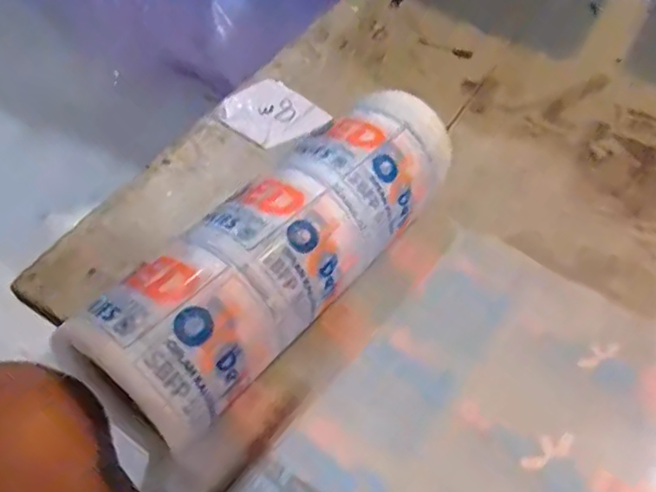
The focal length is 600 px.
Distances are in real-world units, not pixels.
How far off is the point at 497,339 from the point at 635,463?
12.9cm

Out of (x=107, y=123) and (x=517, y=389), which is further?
(x=107, y=123)

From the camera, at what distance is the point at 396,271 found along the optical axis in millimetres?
514

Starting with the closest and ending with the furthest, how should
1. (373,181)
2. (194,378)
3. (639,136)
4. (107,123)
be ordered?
(194,378)
(373,181)
(639,136)
(107,123)

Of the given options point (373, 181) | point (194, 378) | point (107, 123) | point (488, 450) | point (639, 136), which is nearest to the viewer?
point (194, 378)

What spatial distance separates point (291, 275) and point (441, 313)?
0.495 feet

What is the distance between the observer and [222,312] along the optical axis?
37.9 centimetres

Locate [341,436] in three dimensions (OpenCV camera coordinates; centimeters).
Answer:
(1.0, 13.8, 43.0)

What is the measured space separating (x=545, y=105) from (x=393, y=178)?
29.9 centimetres

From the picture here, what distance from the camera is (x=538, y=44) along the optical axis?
29.39 inches

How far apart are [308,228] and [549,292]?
0.748 feet

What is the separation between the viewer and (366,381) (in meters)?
0.455

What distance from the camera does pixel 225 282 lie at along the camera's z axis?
15.23 inches

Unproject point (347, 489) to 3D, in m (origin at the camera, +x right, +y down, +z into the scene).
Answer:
(0.013, 0.166, 0.406)

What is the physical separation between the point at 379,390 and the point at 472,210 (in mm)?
207

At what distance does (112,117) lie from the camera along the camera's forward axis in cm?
154.7

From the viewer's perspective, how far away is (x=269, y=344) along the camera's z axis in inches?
15.89

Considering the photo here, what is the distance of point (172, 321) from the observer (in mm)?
363

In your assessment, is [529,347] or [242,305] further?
[529,347]

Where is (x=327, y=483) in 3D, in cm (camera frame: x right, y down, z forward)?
(-0.1, 16.3, 40.8)

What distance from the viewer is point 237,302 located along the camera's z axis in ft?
1.267

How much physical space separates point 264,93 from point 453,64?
0.776 ft

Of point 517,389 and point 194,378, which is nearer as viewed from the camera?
point 194,378
